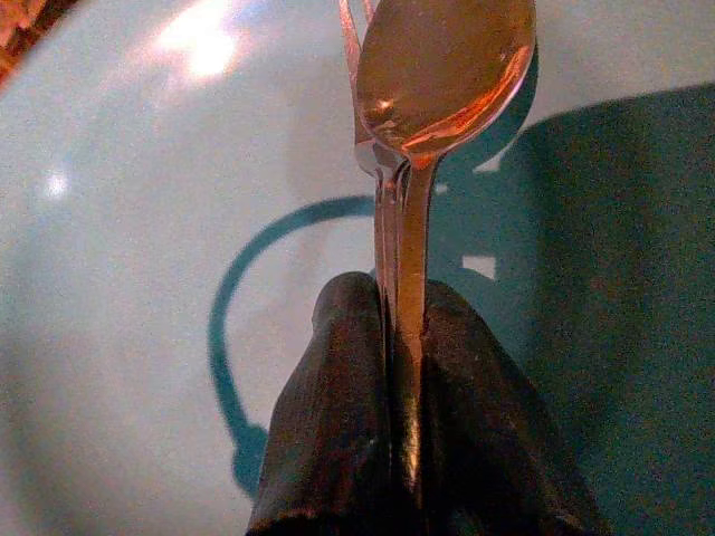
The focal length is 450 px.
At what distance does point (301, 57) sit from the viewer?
14.2 centimetres

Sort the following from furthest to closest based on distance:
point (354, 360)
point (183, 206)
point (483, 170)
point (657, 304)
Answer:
point (183, 206) → point (483, 170) → point (657, 304) → point (354, 360)

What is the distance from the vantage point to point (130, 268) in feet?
0.49

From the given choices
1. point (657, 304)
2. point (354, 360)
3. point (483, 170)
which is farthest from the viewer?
point (483, 170)

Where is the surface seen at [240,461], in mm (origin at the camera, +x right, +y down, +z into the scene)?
(-29, 50, 113)

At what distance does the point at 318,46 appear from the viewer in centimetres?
13.9

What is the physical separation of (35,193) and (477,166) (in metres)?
0.15

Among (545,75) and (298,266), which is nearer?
(545,75)

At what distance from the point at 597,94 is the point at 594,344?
5.4 cm

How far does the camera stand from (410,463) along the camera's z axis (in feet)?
0.22

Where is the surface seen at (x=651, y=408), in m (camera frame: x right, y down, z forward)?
(0.055, 0.027, 0.084)

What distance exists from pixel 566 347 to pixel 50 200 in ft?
0.56

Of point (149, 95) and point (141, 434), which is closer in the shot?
point (141, 434)

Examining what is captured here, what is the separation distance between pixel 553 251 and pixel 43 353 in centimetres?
15.3

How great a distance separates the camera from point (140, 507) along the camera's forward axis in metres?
0.12

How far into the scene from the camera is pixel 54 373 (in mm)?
141

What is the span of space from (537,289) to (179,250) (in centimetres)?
10.8

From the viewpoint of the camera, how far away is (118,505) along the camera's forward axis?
4.61 inches

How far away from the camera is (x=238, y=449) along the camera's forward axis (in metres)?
0.12

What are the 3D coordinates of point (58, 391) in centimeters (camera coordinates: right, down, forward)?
(-9.2, 4.0, 13.8)

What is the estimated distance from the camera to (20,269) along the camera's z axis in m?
0.15

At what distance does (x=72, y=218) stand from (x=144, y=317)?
5.0 centimetres

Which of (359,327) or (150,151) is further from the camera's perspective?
(150,151)
